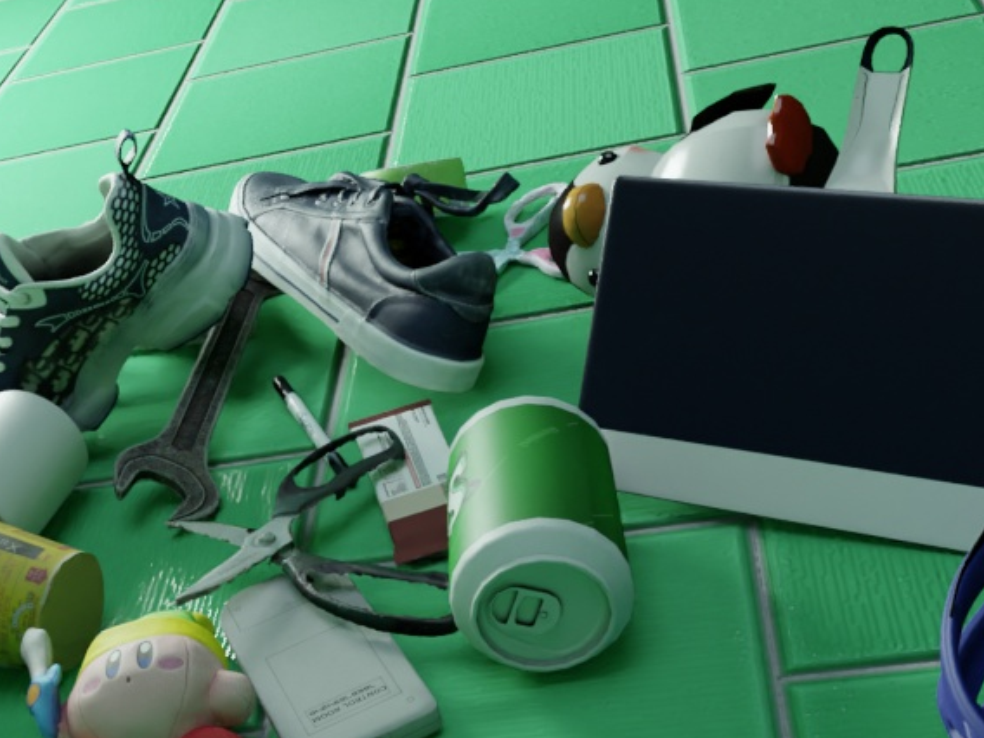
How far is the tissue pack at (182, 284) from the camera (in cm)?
120.7
